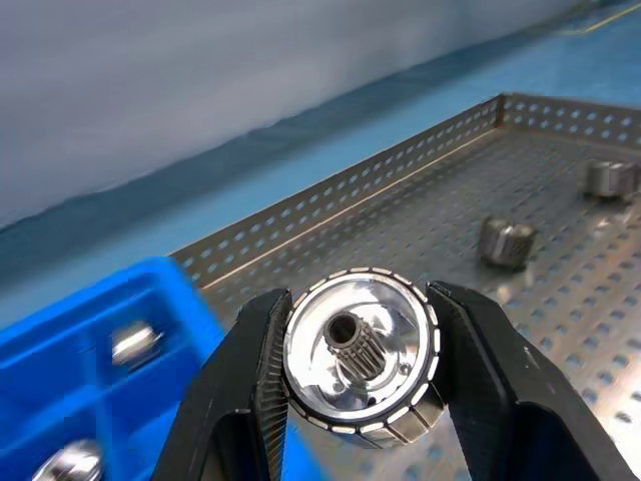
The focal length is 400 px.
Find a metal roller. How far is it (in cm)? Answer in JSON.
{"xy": [506, 243], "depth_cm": 27.6}
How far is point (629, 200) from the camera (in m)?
0.329
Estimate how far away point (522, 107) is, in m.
0.453
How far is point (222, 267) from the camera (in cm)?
33.3
